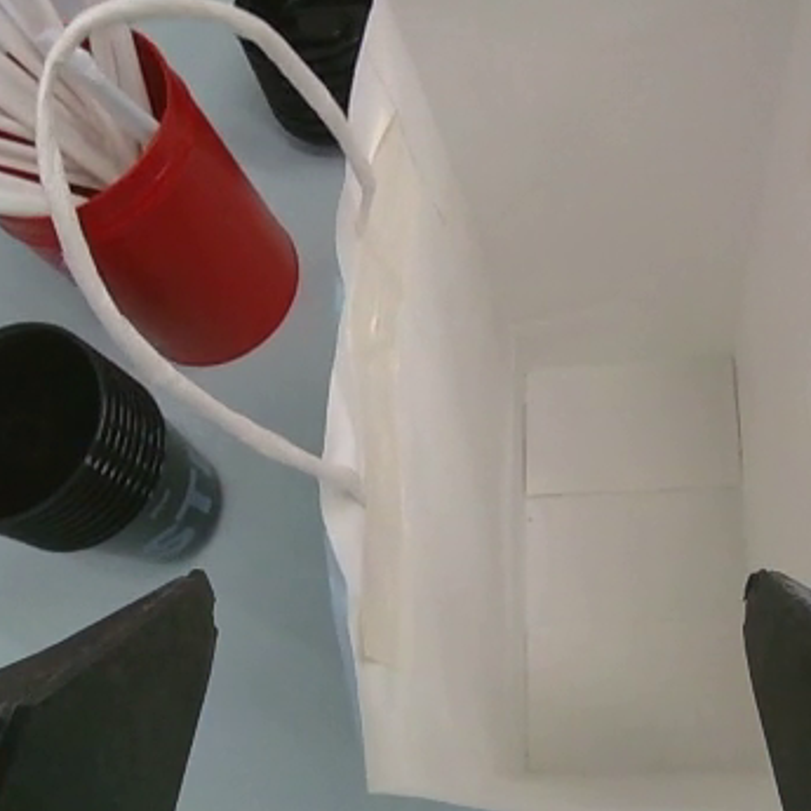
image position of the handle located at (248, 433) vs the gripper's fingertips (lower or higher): higher
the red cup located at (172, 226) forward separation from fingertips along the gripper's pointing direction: 27.9 cm
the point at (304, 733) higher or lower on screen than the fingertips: lower
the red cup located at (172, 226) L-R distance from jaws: left: 14.0 cm
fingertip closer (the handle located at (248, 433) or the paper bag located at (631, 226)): the handle
